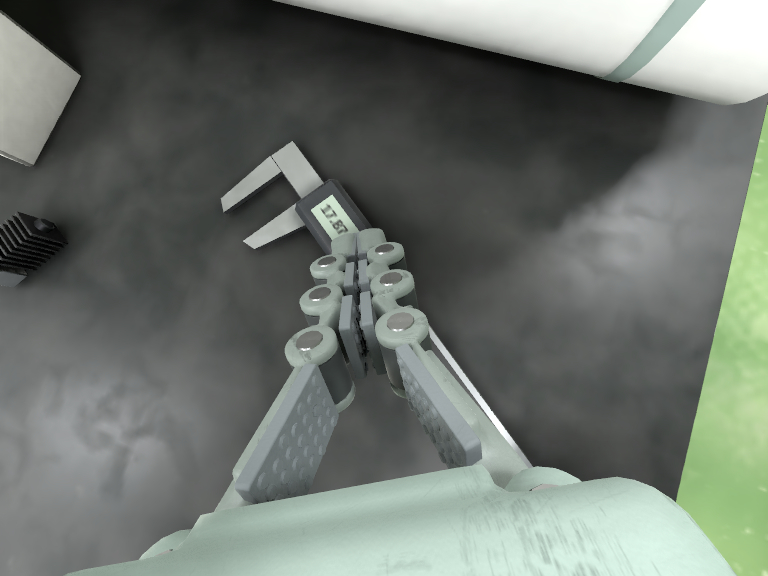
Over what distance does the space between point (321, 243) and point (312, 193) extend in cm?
2.8

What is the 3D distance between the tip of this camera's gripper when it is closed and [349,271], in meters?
0.024

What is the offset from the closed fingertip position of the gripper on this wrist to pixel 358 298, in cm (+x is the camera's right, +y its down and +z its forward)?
(0.0, 1.2, -2.7)

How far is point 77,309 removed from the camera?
0.635ft

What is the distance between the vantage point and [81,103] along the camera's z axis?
21.3 cm

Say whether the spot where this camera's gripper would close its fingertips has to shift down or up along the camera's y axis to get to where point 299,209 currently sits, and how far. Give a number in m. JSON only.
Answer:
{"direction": "up", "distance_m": 0.033}

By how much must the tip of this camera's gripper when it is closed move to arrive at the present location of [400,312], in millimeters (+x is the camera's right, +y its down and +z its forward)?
(14, 16, -53)

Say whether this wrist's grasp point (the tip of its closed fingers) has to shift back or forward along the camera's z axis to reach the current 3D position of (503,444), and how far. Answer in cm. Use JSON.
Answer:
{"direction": "back", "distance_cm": 8.4}

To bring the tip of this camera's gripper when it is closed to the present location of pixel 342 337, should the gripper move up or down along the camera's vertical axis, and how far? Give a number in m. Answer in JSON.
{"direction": "down", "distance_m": 0.023}

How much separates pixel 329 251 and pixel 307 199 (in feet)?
0.102

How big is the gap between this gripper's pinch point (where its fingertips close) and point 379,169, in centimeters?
7.3

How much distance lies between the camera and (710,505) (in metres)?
0.936

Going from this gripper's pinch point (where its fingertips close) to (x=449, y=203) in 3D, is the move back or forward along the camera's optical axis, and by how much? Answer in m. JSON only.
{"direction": "forward", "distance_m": 0.036}

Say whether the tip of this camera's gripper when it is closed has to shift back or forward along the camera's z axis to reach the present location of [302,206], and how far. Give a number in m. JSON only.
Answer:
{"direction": "forward", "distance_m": 0.027}

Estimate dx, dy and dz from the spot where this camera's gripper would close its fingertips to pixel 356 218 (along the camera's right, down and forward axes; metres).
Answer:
(-0.005, -0.027, 0.024)

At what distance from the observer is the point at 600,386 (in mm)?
166

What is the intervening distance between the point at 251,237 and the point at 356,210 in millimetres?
61

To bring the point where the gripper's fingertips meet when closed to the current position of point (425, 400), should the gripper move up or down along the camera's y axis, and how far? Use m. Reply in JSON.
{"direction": "down", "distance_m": 0.034}

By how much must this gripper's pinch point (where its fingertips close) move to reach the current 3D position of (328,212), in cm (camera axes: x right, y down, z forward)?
(-1.9, -3.1, 2.5)

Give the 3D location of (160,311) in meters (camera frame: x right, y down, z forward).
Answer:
(-0.127, 0.013, 0.189)
